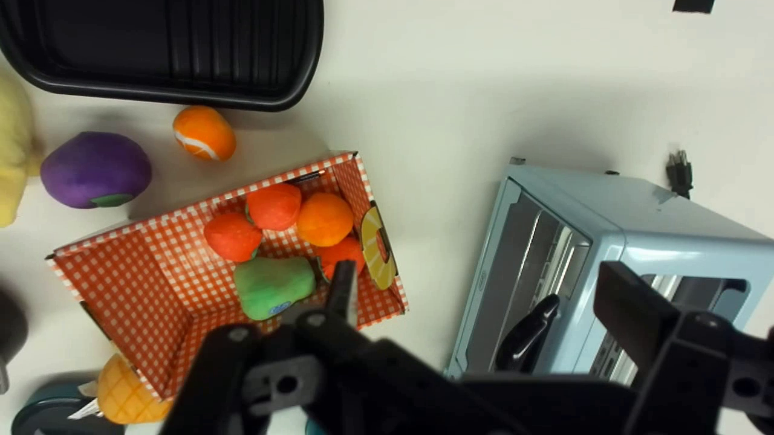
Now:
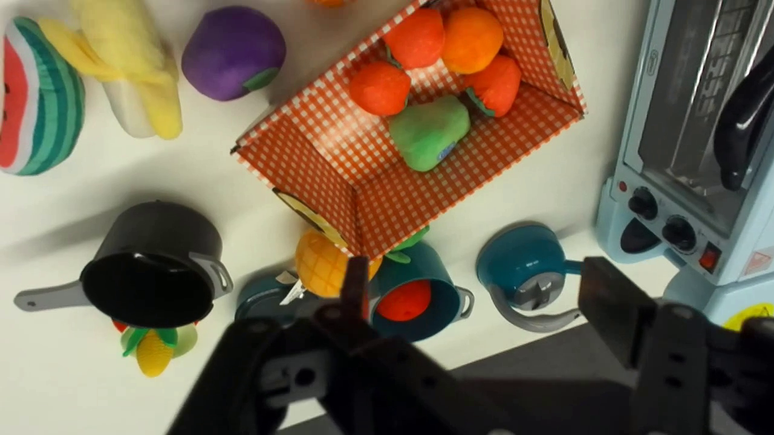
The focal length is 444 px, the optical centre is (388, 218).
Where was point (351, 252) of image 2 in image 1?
[150, 383]
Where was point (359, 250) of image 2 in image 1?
[163, 382]
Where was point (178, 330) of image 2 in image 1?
out of view
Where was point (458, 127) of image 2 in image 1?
[296, 288]
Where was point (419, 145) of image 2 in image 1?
[252, 296]
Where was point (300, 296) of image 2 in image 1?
[97, 413]
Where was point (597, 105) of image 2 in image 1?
[443, 300]
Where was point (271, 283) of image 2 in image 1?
[71, 391]
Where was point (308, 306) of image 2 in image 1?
[100, 426]
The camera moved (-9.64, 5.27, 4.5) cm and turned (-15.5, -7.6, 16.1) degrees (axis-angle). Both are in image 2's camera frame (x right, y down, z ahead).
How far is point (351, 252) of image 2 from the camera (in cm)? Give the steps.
Same point in image 1: (150, 383)
Lens distortion: small
Corrected for the turn = (150, 383) rotated by (15.5, 7.6, -16.1) degrees = (266, 296)
Shift in x = 266 - 351 = -85 px
Pixels from centre = 266 - 388 = -122 px
Depth = (focal length × move right - pixels from centre × move ahead) / shift = (444 × (-9.64) - (-122) × 4.5) / (-85) = (-4280.16 - (-549)) / (-85) = -3731.16 / (-85) = 43.9 cm
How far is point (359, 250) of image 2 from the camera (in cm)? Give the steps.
Same point in image 1: (163, 382)
Lens distortion: small
Corrected for the turn = (163, 382) rotated by (15.5, 7.6, -16.1) degrees = (276, 293)
Shift in x = 276 - 359 = -83 px
Pixels from centre = 276 - 388 = -112 px
Depth = (focal length × move right - pixels from centre × move ahead) / shift = (444 × (-9.64) - (-112) × 4.5) / (-83) = (-4280.16 - (-504)) / (-83) = -3776.16 / (-83) = 45.5 cm
